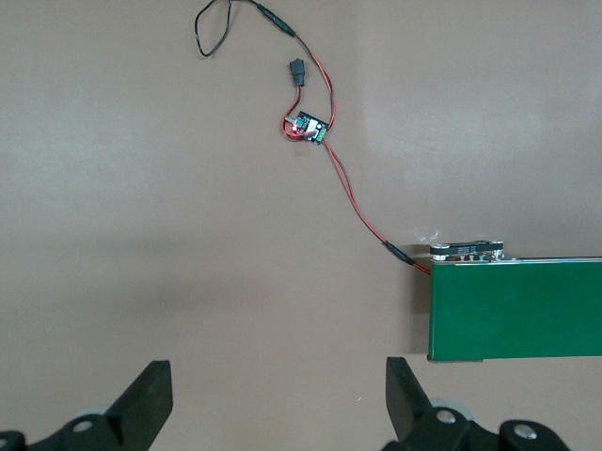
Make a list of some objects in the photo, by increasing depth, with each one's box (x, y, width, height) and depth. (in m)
1. green rectangular box: [429, 257, 173, 105], 0.538 m
2. small green circuit board: [293, 111, 34, 34], 0.555 m

